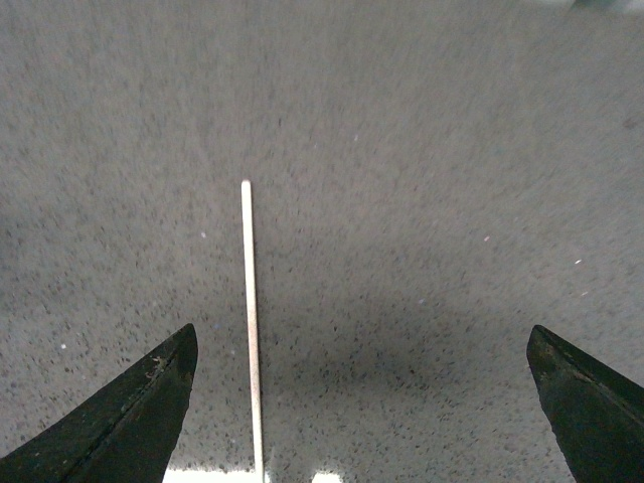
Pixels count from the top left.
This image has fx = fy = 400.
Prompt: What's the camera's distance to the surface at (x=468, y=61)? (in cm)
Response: The surface at (x=468, y=61) sits about 38.1 cm away.

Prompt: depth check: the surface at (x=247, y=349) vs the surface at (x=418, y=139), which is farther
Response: The surface at (x=418, y=139), I'd say.

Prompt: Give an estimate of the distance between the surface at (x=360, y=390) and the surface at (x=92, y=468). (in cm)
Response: My estimate is 22.7 cm.

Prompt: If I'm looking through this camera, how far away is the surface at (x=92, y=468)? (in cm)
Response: Roughly 6.1 cm.

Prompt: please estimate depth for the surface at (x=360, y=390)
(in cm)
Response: The camera is 27.0 cm from the surface at (x=360, y=390).

